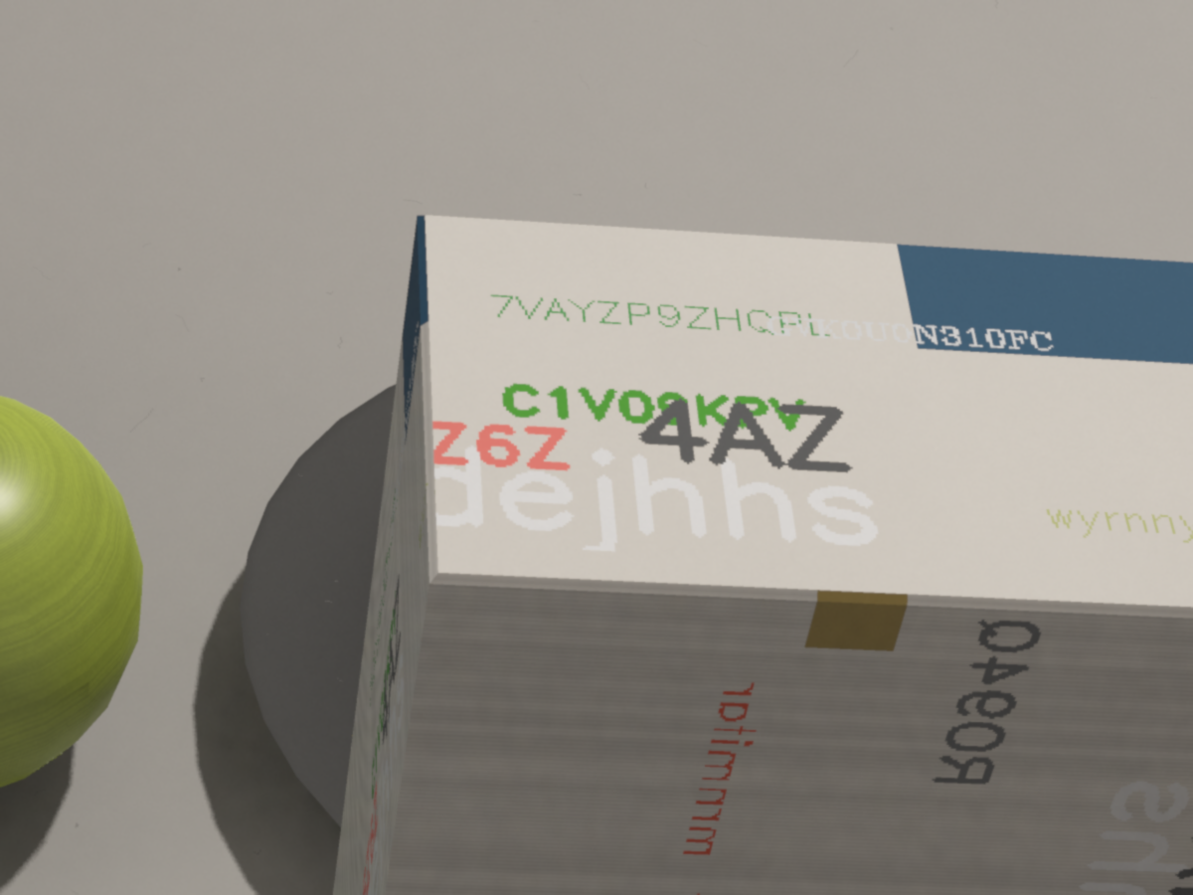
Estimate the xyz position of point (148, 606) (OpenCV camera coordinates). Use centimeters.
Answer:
(-9.6, 3.4, 66.4)

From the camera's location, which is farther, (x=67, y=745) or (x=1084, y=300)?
(x=67, y=745)

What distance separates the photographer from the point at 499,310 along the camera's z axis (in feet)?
1.080

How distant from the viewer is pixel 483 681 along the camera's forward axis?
1.022ft

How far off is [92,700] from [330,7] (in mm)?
280

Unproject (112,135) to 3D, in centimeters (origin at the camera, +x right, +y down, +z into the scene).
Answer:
(-12.0, -7.8, 77.2)

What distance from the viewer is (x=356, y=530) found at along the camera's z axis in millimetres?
669

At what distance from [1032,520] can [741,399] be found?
0.107 ft

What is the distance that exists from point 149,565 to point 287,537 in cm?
3.5

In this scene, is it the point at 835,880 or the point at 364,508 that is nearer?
the point at 835,880

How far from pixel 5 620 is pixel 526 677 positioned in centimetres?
28.1

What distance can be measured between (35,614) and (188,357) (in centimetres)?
15.2

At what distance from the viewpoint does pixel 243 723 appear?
0.644 metres

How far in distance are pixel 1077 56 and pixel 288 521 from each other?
301 millimetres

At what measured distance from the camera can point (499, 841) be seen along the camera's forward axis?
1.083 feet

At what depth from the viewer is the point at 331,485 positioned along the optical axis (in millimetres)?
671

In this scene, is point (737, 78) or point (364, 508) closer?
point (364, 508)

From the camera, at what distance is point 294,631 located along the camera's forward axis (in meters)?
0.641

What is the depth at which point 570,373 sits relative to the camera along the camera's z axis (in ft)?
1.062

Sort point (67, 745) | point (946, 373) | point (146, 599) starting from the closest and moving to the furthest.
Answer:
point (946, 373)
point (67, 745)
point (146, 599)

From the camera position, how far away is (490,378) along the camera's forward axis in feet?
1.055

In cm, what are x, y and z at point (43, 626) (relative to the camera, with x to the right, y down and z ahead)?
(-10.3, 3.3, 57.9)

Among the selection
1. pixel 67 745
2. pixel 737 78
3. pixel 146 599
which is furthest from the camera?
pixel 737 78
